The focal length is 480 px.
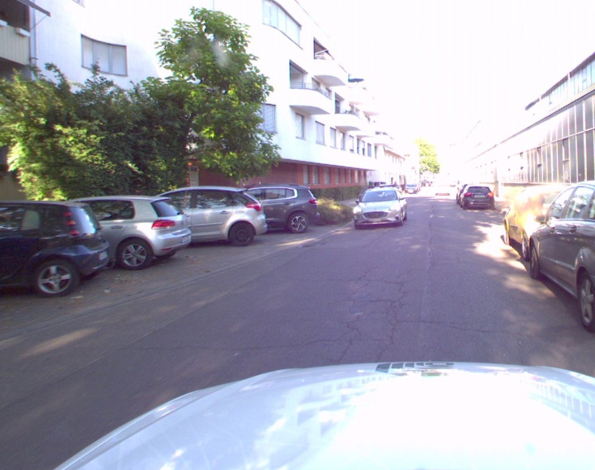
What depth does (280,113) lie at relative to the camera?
27.5 m

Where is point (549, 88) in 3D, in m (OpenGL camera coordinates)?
(22.66, 13.04, -38.56)

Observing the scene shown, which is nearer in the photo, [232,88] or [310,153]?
[232,88]

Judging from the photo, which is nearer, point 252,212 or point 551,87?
point 252,212

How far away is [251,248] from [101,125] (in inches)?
263

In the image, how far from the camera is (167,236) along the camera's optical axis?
427 inches

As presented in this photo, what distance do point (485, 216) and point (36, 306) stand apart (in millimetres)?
17099

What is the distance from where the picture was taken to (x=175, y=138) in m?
20.0

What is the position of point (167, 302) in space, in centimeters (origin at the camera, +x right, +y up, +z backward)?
(-181, -94, -789)

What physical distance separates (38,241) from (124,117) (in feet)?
34.2

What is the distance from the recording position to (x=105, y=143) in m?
16.9

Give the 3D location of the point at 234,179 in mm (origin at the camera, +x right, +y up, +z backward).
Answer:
(-2529, 2454, -21918)

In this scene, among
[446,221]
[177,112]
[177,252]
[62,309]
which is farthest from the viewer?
[177,112]

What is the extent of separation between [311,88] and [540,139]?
654 inches

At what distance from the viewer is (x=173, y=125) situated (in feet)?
63.7

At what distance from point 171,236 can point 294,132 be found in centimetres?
1976

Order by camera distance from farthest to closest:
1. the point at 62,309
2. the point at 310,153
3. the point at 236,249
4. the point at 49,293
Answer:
the point at 310,153 > the point at 236,249 > the point at 49,293 > the point at 62,309

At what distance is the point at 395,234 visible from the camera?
15.0m

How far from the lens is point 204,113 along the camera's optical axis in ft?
67.8

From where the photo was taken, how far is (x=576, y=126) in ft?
53.6

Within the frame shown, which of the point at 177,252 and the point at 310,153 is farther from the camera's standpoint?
the point at 310,153

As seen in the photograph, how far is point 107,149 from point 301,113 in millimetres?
15778

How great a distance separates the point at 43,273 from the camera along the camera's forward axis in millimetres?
8466
